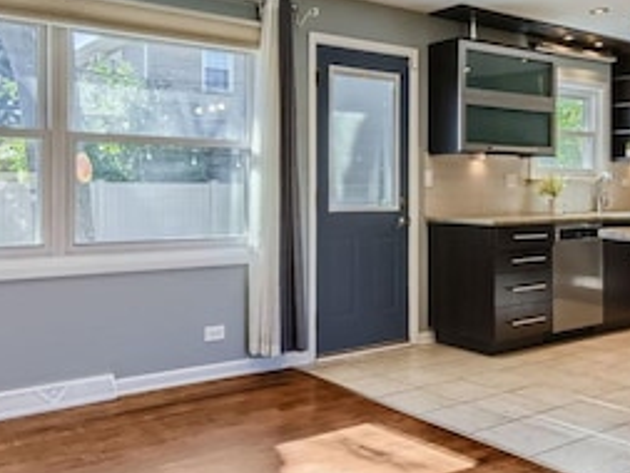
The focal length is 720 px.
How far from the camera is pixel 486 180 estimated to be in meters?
5.85

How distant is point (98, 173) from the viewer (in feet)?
13.3

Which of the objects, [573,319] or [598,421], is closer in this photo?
[598,421]

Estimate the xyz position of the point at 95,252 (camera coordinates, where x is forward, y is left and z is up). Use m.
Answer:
(4.08, 1.22, -0.07)

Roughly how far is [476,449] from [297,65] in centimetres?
262

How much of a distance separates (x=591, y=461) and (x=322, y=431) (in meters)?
1.23

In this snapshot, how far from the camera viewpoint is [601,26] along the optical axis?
5.83 metres

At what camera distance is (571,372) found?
4.68m

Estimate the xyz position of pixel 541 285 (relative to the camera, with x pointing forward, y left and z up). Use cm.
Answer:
(531, -165, -33)

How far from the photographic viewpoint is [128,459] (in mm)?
3287

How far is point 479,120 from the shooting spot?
538 centimetres

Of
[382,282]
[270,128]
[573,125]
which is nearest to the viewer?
[270,128]

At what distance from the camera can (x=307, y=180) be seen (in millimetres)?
4815

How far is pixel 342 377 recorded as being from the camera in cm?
462

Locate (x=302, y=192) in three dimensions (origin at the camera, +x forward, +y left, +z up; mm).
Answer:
(4754, 77, 303)

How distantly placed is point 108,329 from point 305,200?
58.5 inches

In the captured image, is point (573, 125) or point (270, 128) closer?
point (270, 128)

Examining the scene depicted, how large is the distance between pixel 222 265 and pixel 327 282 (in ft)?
2.68

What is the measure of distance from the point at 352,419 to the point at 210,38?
2329 mm

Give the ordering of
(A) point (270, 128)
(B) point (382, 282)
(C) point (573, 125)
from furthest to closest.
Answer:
(C) point (573, 125), (B) point (382, 282), (A) point (270, 128)

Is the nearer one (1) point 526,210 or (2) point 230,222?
(2) point 230,222

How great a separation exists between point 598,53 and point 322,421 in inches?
175
